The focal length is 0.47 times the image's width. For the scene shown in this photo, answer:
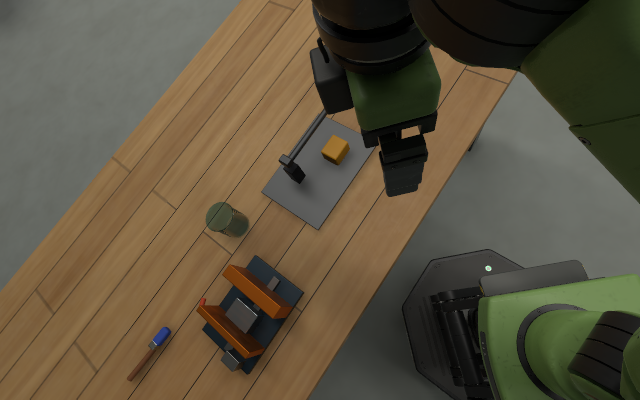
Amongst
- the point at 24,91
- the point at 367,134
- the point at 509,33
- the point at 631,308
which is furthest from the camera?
the point at 24,91

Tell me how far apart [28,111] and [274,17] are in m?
2.658

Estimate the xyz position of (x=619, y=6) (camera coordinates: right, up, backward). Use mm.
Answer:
(70, 45, -72)

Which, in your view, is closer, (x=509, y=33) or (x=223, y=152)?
(x=509, y=33)

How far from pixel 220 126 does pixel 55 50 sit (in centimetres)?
286.6

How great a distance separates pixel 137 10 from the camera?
8.561 feet

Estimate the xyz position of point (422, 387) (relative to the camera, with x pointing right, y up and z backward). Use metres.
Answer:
(0.423, -0.774, -1.282)

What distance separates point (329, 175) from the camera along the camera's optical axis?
81.7 cm

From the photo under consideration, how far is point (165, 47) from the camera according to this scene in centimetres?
236.9

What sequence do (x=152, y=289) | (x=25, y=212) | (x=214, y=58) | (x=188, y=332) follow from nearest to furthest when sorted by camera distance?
(x=188, y=332) → (x=152, y=289) → (x=214, y=58) → (x=25, y=212)

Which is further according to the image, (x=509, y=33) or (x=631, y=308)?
(x=631, y=308)

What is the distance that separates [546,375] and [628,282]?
0.727ft

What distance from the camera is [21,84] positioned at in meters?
2.675

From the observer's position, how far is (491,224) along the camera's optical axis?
1.417 meters

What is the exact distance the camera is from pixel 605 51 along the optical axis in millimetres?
79

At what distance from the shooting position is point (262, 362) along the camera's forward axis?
715 millimetres

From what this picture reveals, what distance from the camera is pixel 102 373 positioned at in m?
0.802

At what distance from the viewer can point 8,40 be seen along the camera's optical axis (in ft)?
9.711

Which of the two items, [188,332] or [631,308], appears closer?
[631,308]

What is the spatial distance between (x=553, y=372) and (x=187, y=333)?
2.461 feet

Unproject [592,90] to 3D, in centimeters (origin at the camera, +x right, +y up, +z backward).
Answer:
(7.8, 3.1, -8.8)

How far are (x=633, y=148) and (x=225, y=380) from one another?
2.714 feet

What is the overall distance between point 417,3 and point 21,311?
1.300 meters
